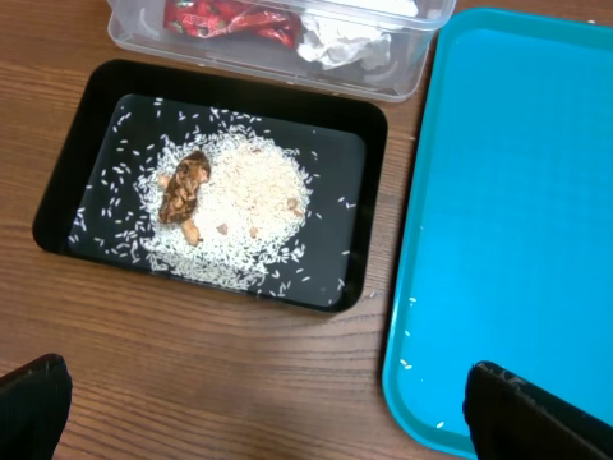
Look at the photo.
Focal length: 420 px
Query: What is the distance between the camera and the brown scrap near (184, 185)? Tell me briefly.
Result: Depth: 35.5 centimetres.
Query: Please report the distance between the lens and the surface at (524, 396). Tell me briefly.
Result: 7.9 centimetres or so.
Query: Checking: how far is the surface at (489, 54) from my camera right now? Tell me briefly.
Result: Close to 42.9 centimetres.
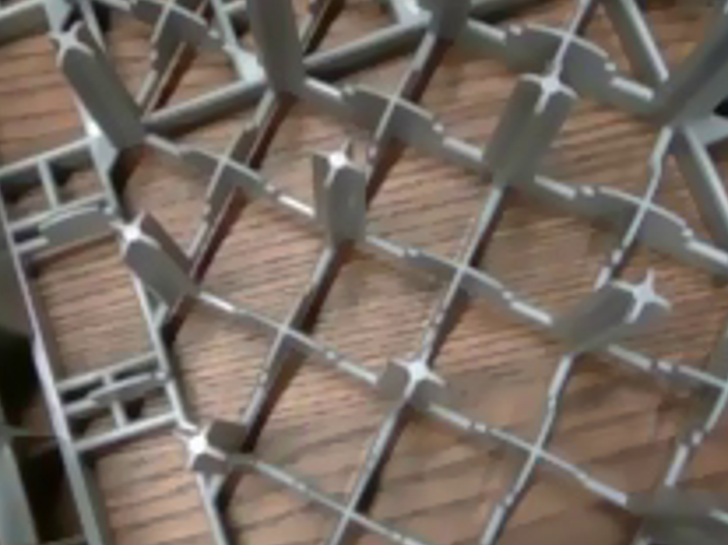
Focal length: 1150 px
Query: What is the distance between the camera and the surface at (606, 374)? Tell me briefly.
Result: Depth: 35.3 centimetres.
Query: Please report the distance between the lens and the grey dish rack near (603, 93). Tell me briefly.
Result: 36.4 centimetres or so.
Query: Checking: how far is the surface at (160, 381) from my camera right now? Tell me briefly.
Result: Close to 34.4 centimetres.
